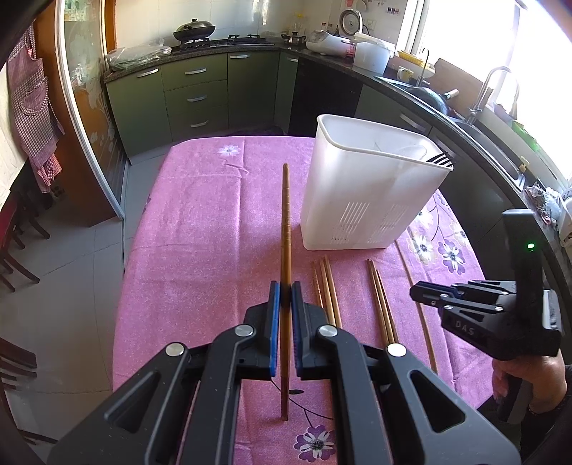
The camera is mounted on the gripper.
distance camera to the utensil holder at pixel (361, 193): 19.6 cm
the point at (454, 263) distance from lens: 29.6 cm
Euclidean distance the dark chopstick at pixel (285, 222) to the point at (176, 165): 31.9 cm
